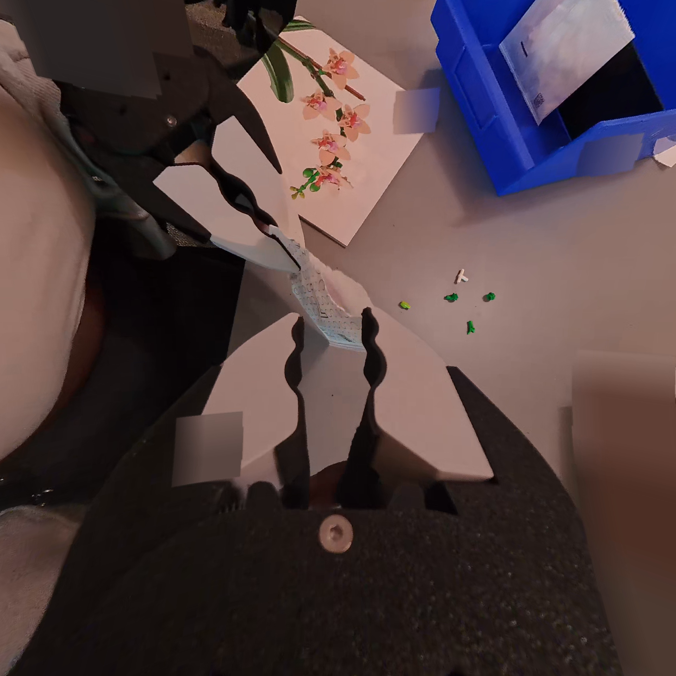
- the orchid booklet at (329, 146) camera depth: 27.9 cm
- the white bag at (563, 55) depth value: 28.9 cm
- depth to pixel (490, 217): 30.1 cm
- pixel (130, 233) observed depth: 30.1 cm
- straight-line distance pixel (327, 277) to the white bag at (563, 55): 37.1 cm
- camera-nearest of pixel (327, 277) and pixel (344, 499): pixel (327, 277)
